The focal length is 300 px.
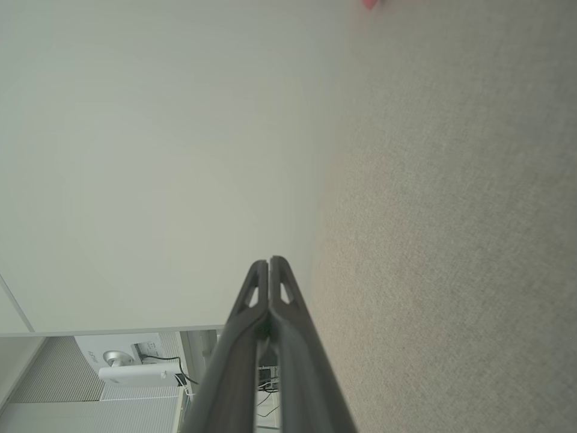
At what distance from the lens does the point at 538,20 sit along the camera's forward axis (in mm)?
132

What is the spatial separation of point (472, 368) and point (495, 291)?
0.179 feet

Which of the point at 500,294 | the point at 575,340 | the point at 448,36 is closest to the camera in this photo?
the point at 575,340

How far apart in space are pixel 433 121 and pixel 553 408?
0.168 m

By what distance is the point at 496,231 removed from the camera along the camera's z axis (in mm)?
157

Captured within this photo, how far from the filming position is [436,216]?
20.4 centimetres

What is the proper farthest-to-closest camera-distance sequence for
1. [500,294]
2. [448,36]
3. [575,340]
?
[448,36] → [500,294] → [575,340]

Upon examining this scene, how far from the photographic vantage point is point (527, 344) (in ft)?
0.467

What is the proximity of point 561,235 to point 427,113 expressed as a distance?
117 millimetres

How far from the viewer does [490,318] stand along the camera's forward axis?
0.531ft

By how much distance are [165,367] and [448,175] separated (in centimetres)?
133.5

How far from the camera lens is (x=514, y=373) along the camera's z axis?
0.150 m

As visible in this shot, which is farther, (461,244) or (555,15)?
(461,244)

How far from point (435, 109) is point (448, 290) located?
11.8cm

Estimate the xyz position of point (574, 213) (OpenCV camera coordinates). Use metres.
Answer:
(0.113, -0.001, 0.122)

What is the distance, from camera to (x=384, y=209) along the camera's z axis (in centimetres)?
26.7

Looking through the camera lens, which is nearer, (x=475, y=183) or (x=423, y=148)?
(x=475, y=183)

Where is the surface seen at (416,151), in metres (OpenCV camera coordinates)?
(0.092, -0.047, 0.227)

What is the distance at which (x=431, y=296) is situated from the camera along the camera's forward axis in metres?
0.212

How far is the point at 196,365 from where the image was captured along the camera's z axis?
1125 mm

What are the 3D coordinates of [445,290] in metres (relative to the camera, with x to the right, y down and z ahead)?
(0.102, 0.048, 0.197)

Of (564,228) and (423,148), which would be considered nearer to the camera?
(564,228)

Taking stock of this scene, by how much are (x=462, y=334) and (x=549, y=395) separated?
53 mm
